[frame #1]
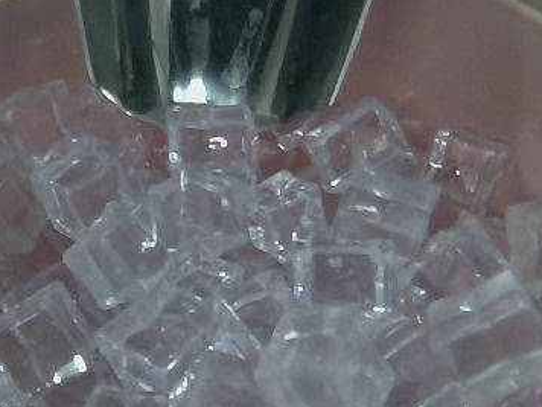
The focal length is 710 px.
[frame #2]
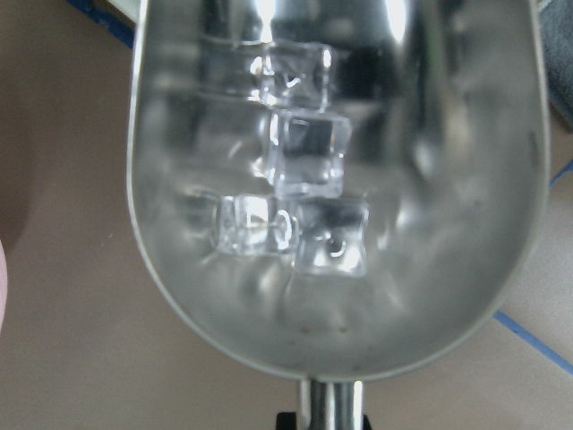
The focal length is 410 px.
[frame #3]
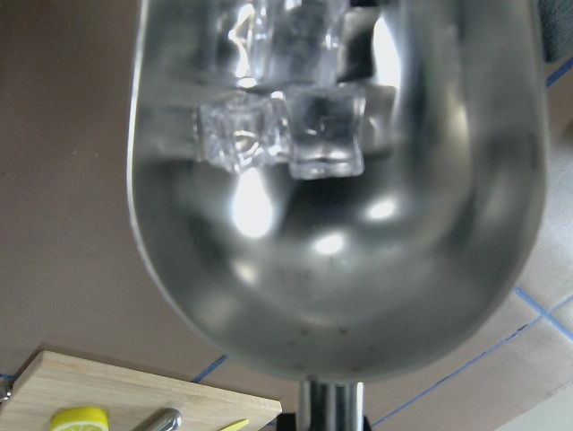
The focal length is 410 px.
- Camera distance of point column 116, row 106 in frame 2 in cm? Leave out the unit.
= 26.2
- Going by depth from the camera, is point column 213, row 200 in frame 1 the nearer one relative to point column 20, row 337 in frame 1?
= No.
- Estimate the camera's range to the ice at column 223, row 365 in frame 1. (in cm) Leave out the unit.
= 17.5
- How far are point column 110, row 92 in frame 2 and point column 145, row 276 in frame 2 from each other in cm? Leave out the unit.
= 13.9
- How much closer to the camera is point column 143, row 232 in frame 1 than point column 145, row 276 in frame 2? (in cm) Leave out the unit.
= 12.6
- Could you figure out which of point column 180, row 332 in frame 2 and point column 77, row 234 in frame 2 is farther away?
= point column 180, row 332 in frame 2
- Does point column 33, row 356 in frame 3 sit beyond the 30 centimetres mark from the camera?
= Yes.
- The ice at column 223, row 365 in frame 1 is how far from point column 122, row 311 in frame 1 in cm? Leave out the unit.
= 3.1
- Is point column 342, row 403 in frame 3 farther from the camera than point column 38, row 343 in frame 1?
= No.
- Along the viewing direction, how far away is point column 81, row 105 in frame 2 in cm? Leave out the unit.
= 25.9
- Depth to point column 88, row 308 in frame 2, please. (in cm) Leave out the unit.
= 32.4
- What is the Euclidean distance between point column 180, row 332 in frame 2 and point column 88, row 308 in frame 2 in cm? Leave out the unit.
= 7.4
